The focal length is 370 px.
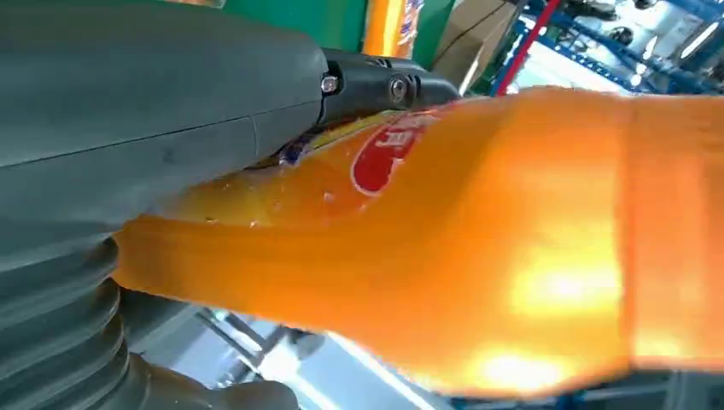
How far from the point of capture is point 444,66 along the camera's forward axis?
2.894 ft

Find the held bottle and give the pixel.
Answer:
[478, 247]
